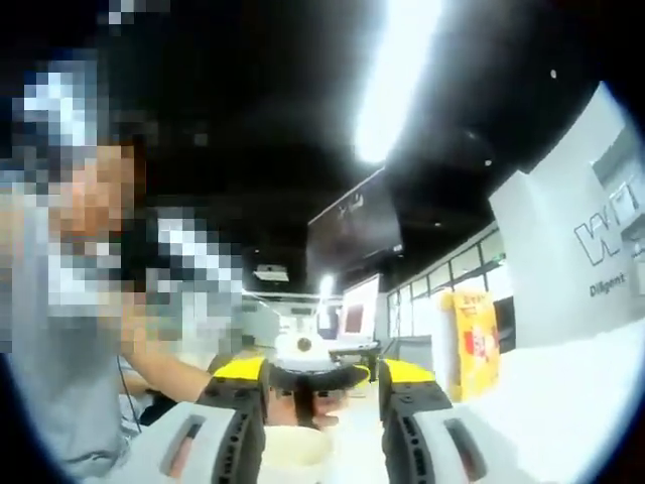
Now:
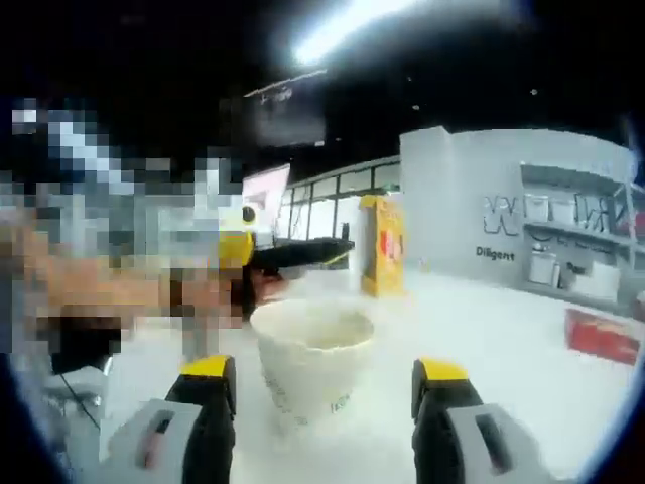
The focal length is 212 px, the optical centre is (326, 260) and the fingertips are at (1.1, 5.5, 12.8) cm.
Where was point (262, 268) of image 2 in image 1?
[317, 390]
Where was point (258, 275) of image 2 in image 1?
[316, 396]
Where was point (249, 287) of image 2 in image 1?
[309, 404]
